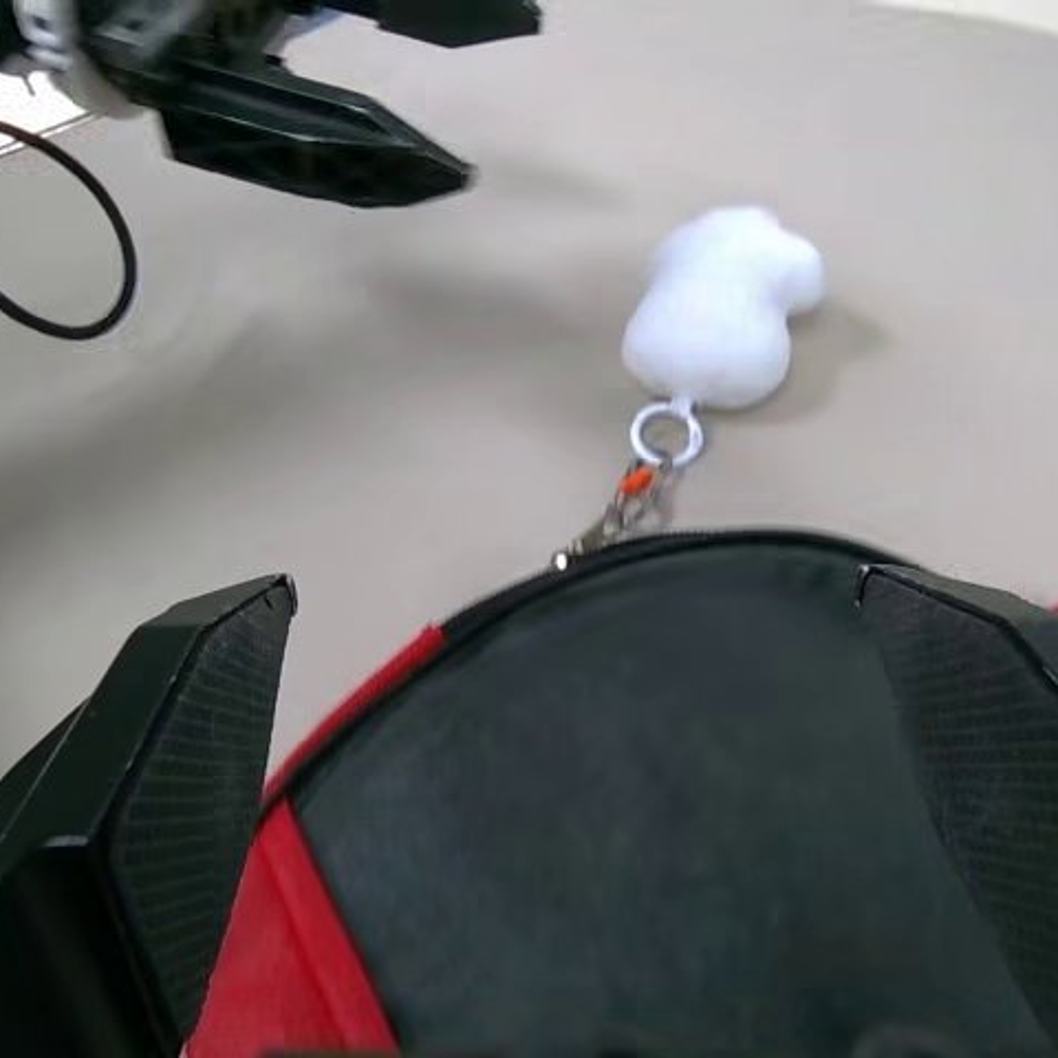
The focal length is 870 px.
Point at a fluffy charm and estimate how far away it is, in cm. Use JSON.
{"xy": [708, 336], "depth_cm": 26.9}
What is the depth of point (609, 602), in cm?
22.6
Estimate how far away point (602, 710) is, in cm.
20.7
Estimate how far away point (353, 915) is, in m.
0.185
